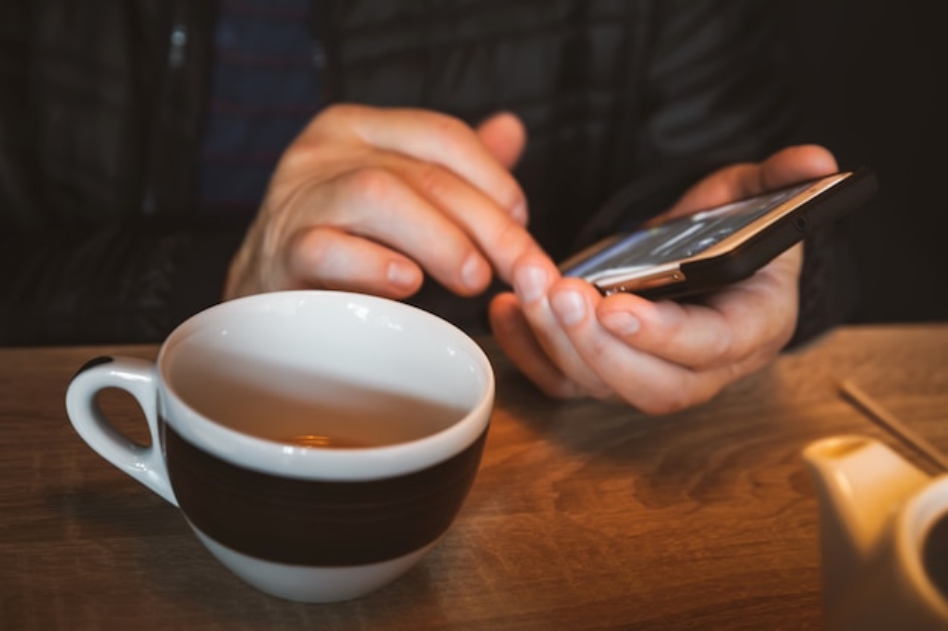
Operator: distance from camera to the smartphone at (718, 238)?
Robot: 523 millimeters from the camera.
